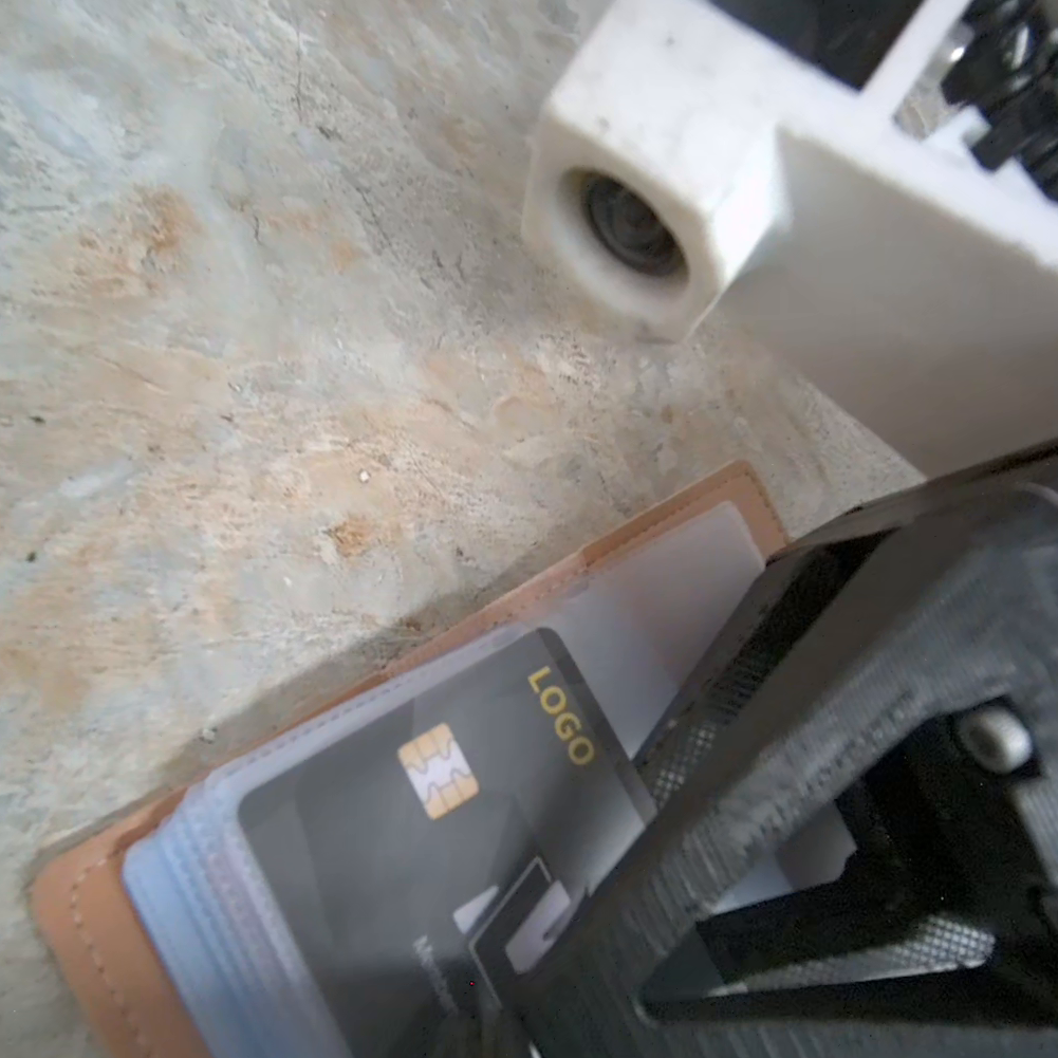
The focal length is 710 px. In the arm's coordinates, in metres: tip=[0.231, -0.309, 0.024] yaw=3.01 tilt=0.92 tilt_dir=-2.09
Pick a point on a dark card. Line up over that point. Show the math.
Dark card: at (409, 840)
Where the gripper would land: (444, 1026)
Offset right in the image ≈ -0.010 m
Offset up in the image ≈ 0.024 m
Image right, in the arm's axes = (cos(yaw), sin(yaw)) = (cos(3.01), sin(3.01)) = (-0.991, 0.131)
Image up, in the arm's axes = (-sin(yaw), cos(yaw)) = (-0.131, -0.991)
Move = offset right × image right + offset up × image up = -0.010 × (-0.991, 0.131) + 0.024 × (-0.131, -0.991) = (0.007, -0.025) m
New position = tip + move = (0.231, -0.309) + (0.007, -0.025) = (0.238, -0.334) m
Length of the move = √(0.007² + (-0.025)²) = 0.026 m
Lined up already (within 0.02 m)? 0.026 ≥ 0.02, so no
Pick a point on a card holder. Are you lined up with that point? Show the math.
Card holder: at (108, 990)
Where the gripper would land: (444, 1026)
Offset right in the image ≈ -0.046 m
Offset up in the image ≈ 0.007 m
Image right, in the arm's axes = (cos(yaw), sin(yaw)) = (cos(3.01), sin(3.01)) = (-0.991, 0.131)
Image up, in the arm's axes = (-sin(yaw), cos(yaw)) = (-0.131, -0.991)
Move = offset right × image right + offset up × image up = -0.046 × (-0.991, 0.131) + 0.007 × (-0.131, -0.991) = (0.045, -0.013) m
New position = tip + move = (0.231, -0.309) + (0.045, -0.013) = (0.276, -0.322) m
Length of the move = √(0.045² + (-0.013)²) = 0.047 m
Lined up (within 0.02 m)? 0.047 ≥ 0.02, so no
